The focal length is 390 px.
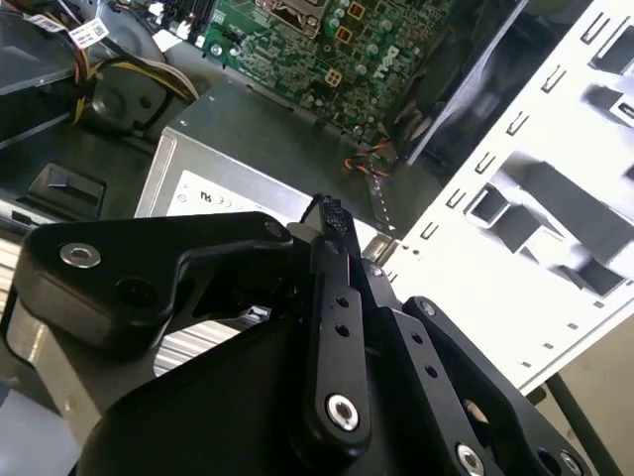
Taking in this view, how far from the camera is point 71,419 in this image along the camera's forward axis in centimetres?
6.3

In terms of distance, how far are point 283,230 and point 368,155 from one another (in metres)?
0.212

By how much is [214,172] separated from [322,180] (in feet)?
0.224

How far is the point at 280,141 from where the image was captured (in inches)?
10.53

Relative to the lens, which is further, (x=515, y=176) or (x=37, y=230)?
(x=515, y=176)

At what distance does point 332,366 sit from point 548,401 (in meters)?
2.175

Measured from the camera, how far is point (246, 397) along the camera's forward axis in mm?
66

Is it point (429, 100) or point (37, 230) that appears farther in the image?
point (429, 100)

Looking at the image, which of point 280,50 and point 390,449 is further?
point 280,50

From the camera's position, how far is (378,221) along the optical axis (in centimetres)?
23.9

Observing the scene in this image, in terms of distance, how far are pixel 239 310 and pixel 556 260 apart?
1.387ft

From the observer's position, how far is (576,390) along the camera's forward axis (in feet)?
5.863

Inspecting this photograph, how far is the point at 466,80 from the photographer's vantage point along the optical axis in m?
0.186

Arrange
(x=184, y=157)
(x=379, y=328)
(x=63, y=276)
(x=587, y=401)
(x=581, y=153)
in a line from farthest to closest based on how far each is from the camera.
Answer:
(x=587, y=401), (x=581, y=153), (x=184, y=157), (x=379, y=328), (x=63, y=276)

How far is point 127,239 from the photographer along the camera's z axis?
80 millimetres

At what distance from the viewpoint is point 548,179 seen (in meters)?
0.351

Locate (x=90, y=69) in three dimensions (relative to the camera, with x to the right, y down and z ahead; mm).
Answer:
(-172, -127, 295)

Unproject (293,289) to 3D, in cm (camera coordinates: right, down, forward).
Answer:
(-0.6, 1.4, 10.9)

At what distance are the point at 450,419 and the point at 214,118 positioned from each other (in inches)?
8.53

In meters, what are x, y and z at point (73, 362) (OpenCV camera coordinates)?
(-0.039, 0.020, 0.063)

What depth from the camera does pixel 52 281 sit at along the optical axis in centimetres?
6.4

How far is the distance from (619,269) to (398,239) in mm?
161

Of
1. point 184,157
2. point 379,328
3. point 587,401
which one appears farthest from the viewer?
point 587,401
